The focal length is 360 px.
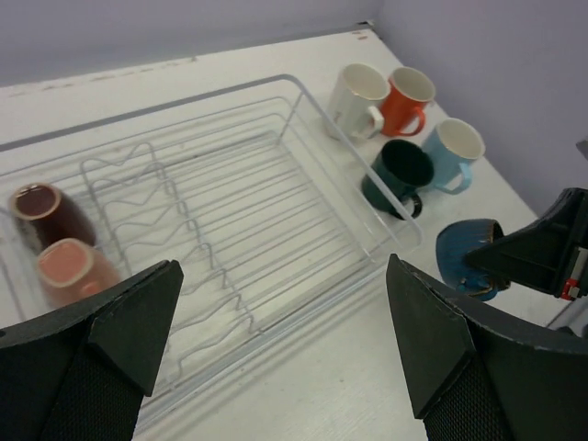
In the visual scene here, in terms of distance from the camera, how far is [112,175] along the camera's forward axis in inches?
19.41

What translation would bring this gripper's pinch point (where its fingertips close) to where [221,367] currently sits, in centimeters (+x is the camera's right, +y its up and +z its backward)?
(-8.1, -14.0, -26.0)

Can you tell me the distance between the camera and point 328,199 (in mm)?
570

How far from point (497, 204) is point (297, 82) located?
44.5cm

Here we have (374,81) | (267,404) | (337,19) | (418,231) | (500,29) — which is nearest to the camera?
(267,404)

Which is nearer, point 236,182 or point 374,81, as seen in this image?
point 236,182

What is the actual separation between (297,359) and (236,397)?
3.25 inches

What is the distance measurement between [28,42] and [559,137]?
2.916 feet

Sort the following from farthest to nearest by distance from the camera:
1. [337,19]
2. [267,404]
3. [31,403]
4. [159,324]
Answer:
[337,19] > [267,404] > [159,324] > [31,403]

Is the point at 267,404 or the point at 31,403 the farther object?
the point at 267,404

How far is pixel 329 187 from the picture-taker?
0.582m

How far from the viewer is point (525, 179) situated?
72.6 centimetres

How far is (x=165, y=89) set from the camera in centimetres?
59.4

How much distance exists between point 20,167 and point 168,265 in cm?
46.2

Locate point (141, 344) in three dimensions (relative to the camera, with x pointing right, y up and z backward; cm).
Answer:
(-5.0, -3.9, -11.4)

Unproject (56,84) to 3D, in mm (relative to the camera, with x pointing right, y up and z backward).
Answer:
(-373, 212, -543)

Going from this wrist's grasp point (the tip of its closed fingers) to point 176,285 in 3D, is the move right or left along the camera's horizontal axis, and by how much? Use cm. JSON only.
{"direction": "left", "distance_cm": 4.2}

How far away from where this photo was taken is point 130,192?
48.8cm

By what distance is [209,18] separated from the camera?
642 millimetres

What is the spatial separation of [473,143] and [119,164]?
1.771 ft

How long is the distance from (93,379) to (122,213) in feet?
1.403

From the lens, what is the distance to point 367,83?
23.18 inches

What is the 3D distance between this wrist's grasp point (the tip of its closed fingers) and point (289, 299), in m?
0.335

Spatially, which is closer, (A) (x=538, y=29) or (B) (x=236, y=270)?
(B) (x=236, y=270)

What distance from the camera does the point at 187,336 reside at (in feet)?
1.376

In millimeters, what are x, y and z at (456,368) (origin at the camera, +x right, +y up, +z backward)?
(35, -33, -81)

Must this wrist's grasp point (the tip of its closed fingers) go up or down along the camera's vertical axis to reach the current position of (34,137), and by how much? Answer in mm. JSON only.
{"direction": "up", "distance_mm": 118}
